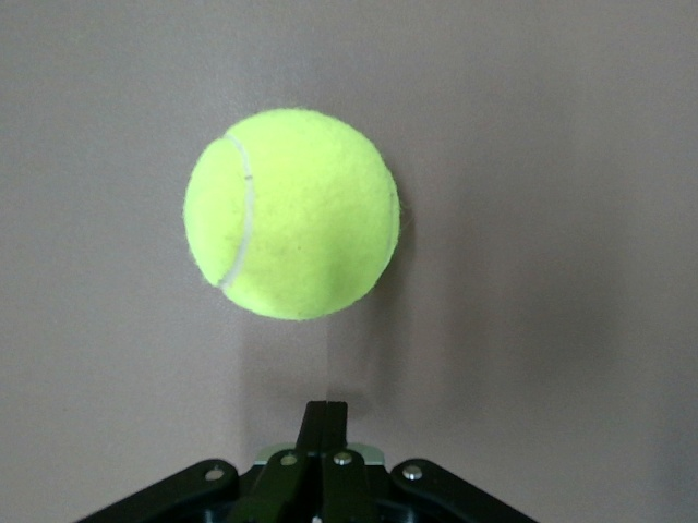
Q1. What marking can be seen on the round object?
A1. It has a pale curved line running along its left side.

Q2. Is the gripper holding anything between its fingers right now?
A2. No, the gripper's fingers are not holding anything.

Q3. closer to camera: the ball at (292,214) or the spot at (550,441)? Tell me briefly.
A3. Going with the ball at (292,214).

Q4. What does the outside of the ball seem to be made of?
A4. It seems to be covered in fuzzy felt.

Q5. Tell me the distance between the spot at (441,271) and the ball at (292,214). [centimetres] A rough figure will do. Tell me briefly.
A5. About 7cm, straight-line.

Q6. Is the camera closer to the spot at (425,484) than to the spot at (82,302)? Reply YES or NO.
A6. YES.

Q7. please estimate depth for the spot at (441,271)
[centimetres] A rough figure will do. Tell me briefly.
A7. 16cm or so.

